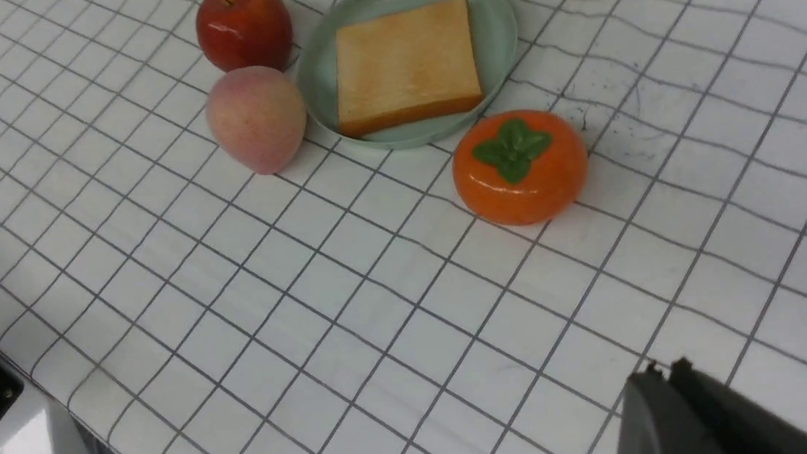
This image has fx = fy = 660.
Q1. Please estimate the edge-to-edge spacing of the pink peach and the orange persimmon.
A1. 133 mm

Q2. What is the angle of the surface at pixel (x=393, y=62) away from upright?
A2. 86 deg

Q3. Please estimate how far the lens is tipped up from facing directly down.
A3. 34 deg

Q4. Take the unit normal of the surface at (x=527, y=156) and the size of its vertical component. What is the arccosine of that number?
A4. 6 deg

